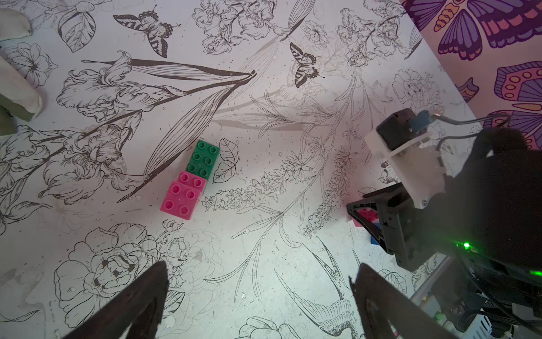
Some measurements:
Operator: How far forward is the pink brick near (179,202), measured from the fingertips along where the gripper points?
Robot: 101 mm
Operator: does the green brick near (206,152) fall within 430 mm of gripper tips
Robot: yes
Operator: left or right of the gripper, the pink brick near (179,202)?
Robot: left
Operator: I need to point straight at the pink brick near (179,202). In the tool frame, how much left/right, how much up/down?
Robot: left 87 mm / down 35 mm
